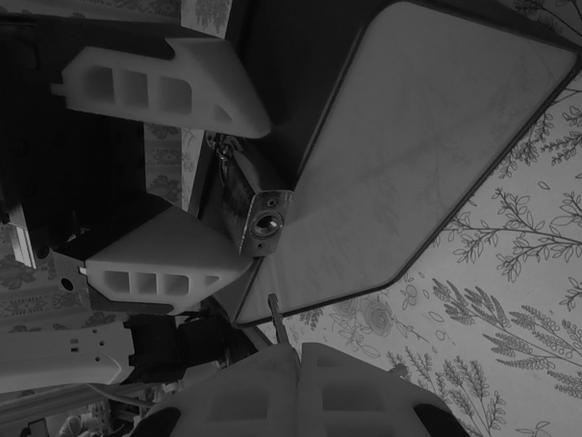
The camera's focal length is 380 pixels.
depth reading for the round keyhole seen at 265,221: 134 mm.
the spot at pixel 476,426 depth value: 214 mm.
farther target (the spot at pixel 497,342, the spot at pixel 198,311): The spot at pixel 198,311.
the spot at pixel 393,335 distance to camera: 266 mm.
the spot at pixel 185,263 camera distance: 149 mm.
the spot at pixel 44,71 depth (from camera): 112 mm.
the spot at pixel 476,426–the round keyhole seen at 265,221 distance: 184 mm.
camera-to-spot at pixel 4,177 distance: 131 mm.
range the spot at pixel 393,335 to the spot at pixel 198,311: 394 mm.
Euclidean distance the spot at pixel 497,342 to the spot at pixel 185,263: 168 mm.
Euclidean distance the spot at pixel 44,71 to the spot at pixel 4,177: 44 mm.
